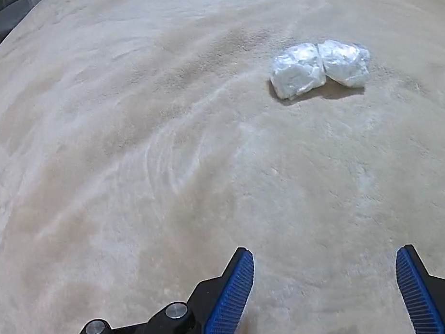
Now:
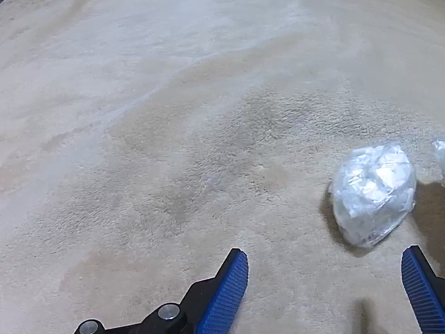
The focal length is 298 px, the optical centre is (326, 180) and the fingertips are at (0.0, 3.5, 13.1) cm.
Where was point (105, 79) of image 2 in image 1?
[150, 28]
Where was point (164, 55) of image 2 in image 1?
[188, 17]
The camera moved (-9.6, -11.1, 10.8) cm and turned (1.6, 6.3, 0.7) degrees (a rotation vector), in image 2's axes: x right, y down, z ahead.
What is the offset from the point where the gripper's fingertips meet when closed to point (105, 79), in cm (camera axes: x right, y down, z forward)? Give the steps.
Match in image 1: (150, 28)
Lens distortion: too large to triangulate
Depth by eye ~ 18.3 cm
Right of the camera ~ -18.1 cm
Down from the camera ~ -8.3 cm
Offset = (right, down, depth) - fingertips = (-18.1, -8.3, 18.3) - (0.0, 3.5, 13.1) = (-18.1, -11.8, 5.2) cm
Would the fingertips close on that exact spot? no
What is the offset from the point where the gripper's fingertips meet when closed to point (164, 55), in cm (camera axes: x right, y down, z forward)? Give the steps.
Match in image 1: (188, 17)
Lens distortion: too large to triangulate
Depth by eye ~ 21.8 cm
Right of the camera ~ -14.3 cm
Down from the camera ~ -11.0 cm
Offset = (right, down, depth) - fingertips = (-14.3, -11.0, 21.8) - (0.0, 3.5, 13.1) = (-14.3, -14.5, 8.7) cm
Would the fingertips close on that exact spot? no
